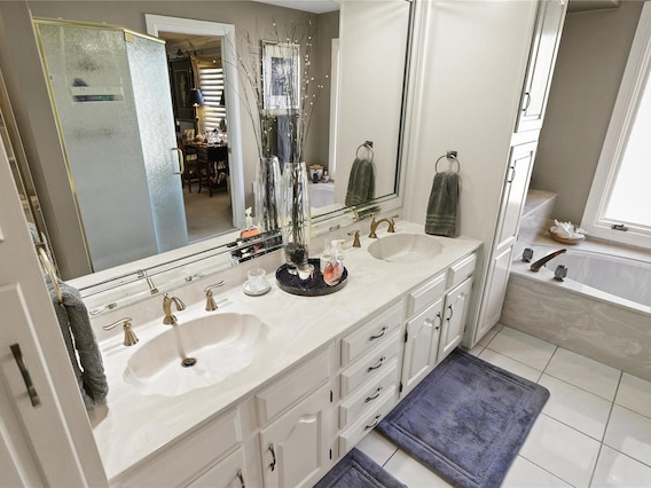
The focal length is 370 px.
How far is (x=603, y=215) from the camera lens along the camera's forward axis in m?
3.14

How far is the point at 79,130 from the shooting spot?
108cm

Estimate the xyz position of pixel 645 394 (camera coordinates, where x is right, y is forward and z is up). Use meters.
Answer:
(1.84, 2.17, -0.87)

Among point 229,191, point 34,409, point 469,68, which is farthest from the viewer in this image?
point 469,68

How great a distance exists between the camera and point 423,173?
7.62 ft

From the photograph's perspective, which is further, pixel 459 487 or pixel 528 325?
pixel 528 325

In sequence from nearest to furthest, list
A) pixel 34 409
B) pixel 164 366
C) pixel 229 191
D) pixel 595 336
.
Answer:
pixel 34 409 < pixel 164 366 < pixel 229 191 < pixel 595 336

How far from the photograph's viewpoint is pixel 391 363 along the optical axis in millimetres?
1729

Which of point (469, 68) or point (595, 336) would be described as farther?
point (595, 336)

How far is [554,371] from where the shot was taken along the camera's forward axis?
7.66 feet

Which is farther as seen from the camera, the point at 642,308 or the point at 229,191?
the point at 642,308

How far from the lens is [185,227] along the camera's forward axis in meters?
1.41

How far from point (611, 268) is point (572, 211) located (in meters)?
0.60

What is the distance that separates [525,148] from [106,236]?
7.11 ft

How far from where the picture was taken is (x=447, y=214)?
7.26 feet

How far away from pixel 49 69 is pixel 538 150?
3.55m

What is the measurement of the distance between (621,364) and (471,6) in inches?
90.2

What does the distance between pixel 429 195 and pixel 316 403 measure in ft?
4.94

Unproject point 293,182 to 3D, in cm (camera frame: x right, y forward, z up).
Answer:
(-14, 160, 27)

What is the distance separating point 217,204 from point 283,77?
64 cm

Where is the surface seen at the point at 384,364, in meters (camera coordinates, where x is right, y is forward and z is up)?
(0.27, 1.68, -0.55)

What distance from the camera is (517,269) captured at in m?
2.64

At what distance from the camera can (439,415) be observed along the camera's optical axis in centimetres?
197
